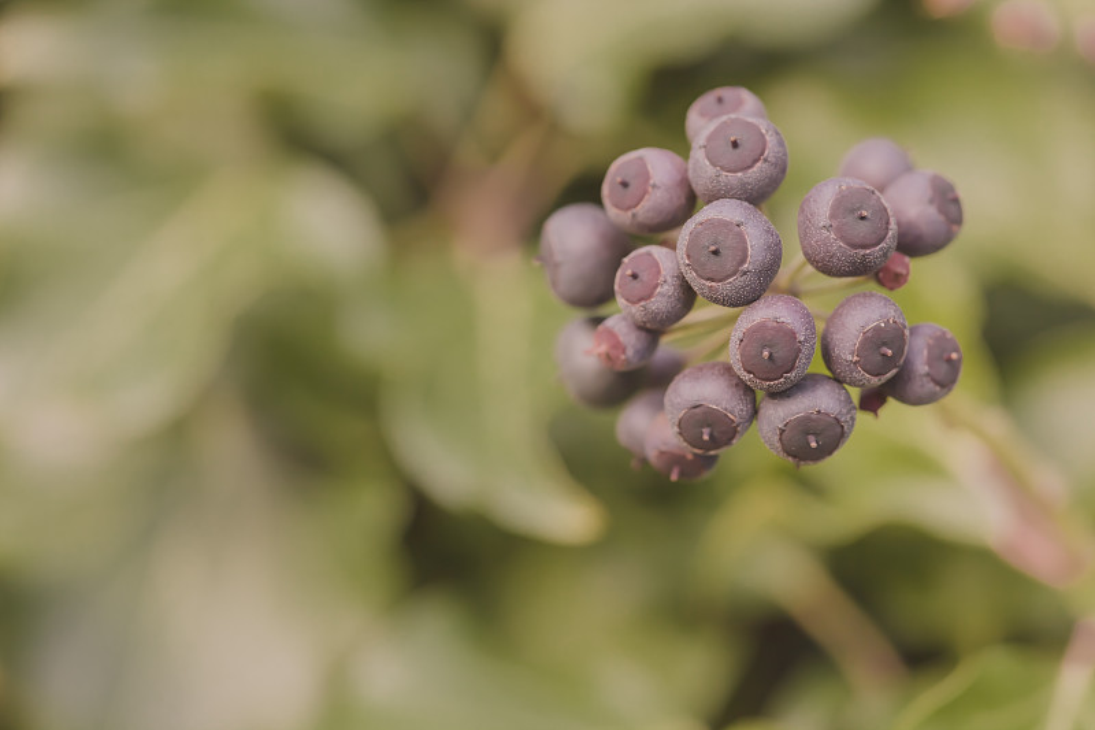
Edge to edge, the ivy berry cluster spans 3.1 cm.
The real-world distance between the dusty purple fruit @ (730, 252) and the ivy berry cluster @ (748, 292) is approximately 0.3 cm.
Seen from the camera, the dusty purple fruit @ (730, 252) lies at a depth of 10.8 cm.
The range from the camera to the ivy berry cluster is 10.9 cm.
